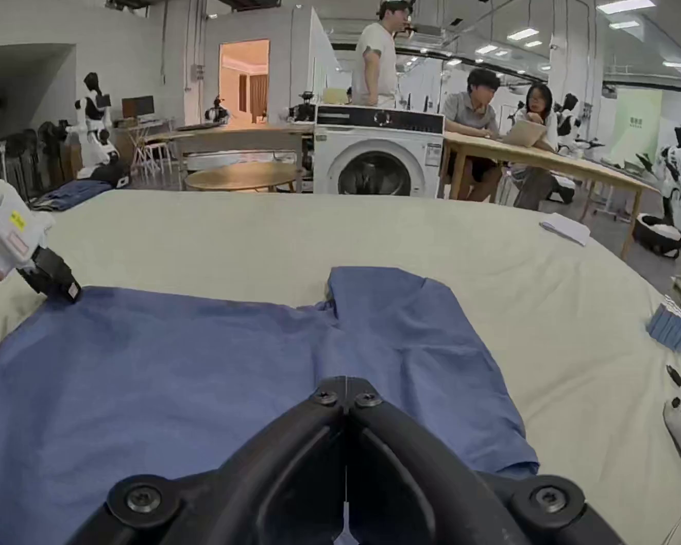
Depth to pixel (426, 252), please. 535 mm.
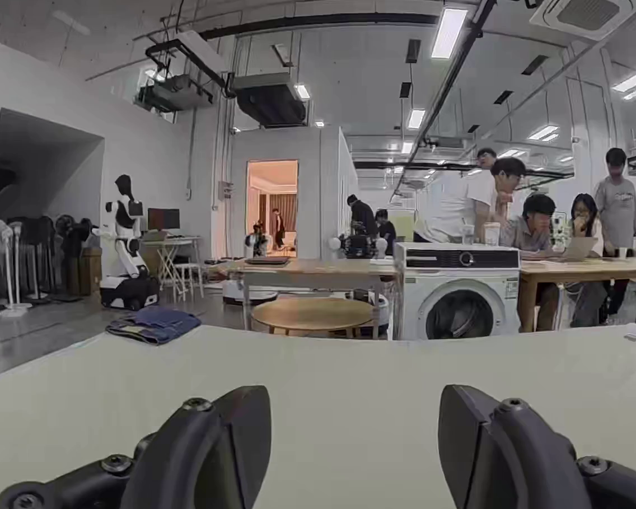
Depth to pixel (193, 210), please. 5932 mm.
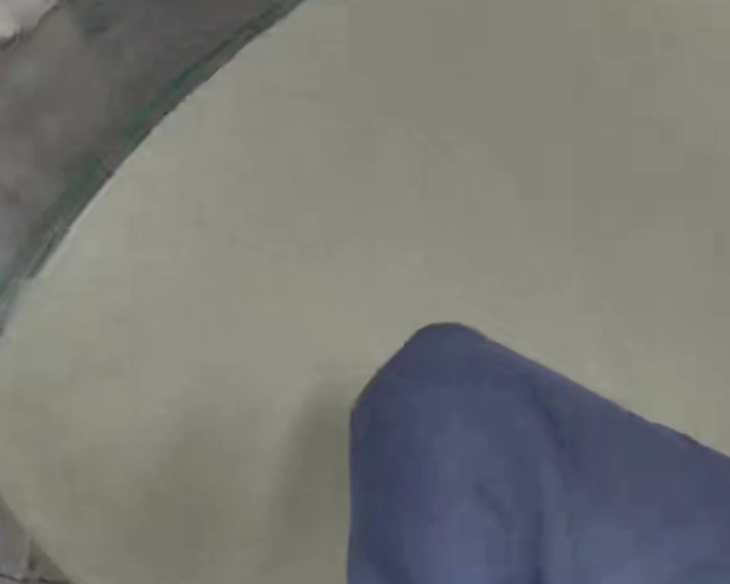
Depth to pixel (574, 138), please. 332 mm.
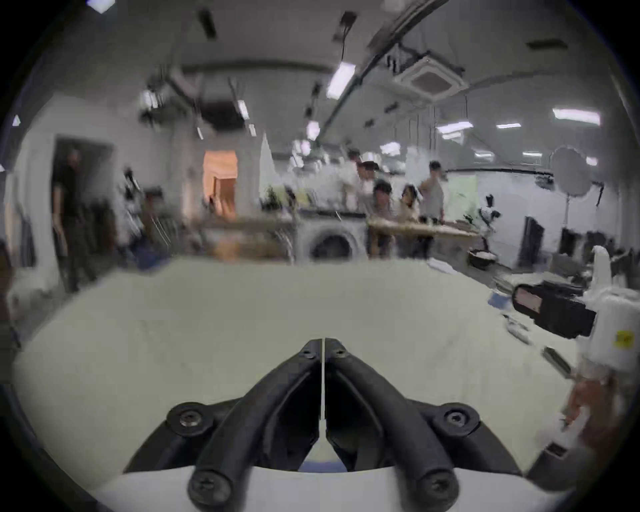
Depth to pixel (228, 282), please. 687 mm.
